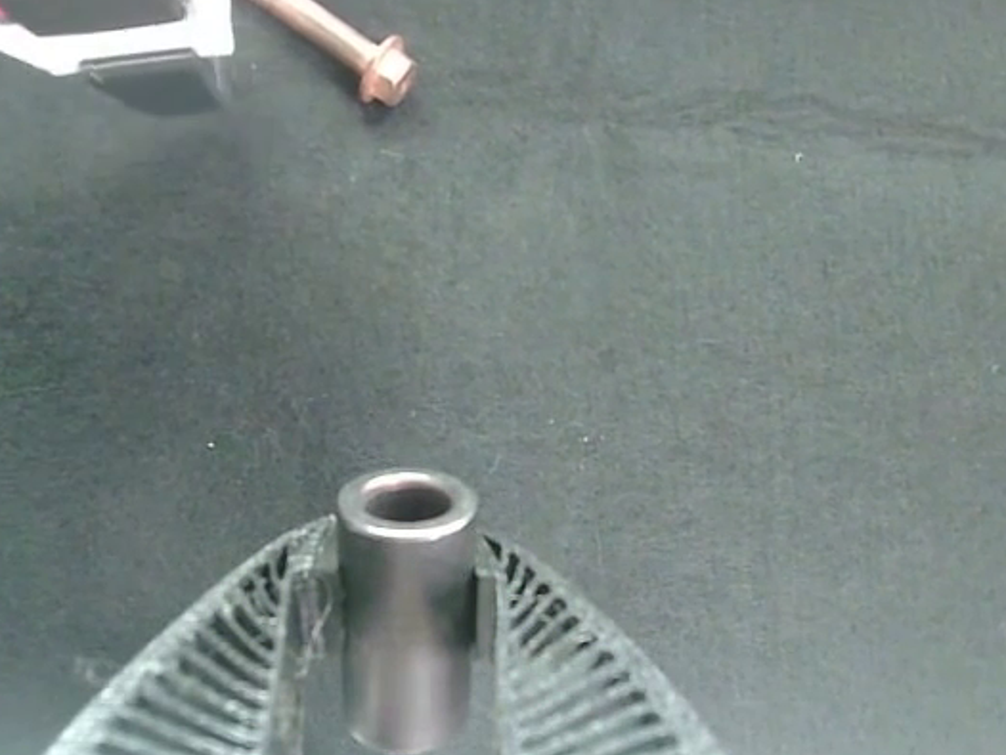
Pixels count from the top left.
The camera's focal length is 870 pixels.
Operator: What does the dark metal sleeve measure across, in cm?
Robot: 1.9 cm.
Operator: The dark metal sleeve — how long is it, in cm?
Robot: 4.3 cm.
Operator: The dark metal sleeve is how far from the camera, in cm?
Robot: 12.1 cm.
